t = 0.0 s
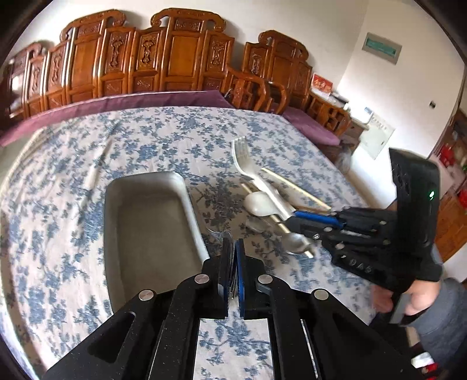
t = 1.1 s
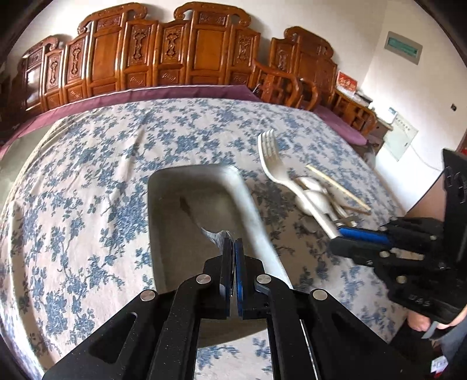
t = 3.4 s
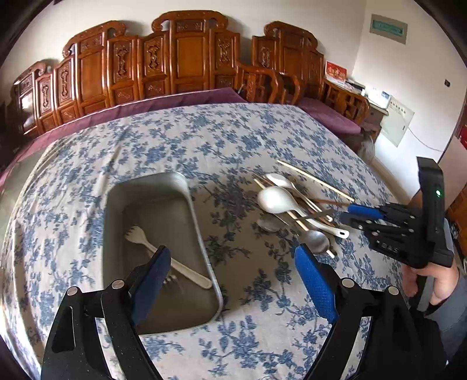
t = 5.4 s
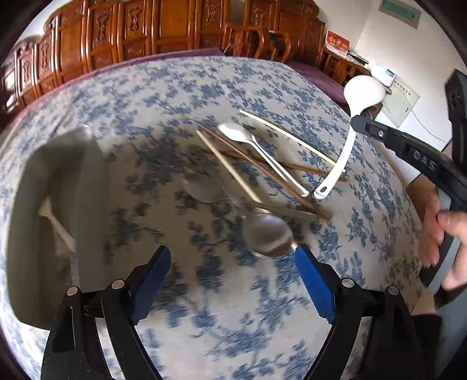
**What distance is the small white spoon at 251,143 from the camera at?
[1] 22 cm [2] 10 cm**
1

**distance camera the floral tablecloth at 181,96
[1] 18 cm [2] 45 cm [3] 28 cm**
3

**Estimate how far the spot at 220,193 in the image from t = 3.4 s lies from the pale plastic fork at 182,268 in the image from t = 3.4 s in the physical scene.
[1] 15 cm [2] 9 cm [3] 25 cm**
1

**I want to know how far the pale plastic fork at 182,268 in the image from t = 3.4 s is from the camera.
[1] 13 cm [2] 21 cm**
2

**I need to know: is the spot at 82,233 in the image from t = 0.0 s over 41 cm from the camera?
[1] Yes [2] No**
2

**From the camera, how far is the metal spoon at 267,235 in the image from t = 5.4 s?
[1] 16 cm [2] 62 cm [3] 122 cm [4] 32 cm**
1

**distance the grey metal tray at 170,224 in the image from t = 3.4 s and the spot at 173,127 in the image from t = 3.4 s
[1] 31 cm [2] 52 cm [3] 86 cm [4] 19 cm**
1

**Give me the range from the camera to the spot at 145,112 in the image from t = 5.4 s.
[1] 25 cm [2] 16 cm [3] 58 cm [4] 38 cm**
1

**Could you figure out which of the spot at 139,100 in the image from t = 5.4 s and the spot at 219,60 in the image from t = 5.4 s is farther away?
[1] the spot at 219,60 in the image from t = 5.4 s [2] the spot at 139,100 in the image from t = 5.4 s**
1

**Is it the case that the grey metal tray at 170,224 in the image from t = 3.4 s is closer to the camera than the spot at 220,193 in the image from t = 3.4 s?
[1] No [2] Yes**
2

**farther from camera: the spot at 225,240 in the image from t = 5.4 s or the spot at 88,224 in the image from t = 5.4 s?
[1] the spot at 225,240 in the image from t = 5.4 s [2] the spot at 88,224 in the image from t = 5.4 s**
1

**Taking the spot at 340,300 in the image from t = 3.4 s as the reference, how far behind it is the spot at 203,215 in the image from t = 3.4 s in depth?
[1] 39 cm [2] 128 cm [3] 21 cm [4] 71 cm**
3

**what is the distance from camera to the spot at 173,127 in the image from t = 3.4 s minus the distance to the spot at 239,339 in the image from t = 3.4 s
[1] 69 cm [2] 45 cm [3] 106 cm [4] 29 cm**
4

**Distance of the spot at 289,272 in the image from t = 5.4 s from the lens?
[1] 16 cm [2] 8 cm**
1

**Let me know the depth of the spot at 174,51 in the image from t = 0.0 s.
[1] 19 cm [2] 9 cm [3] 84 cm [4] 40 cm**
3

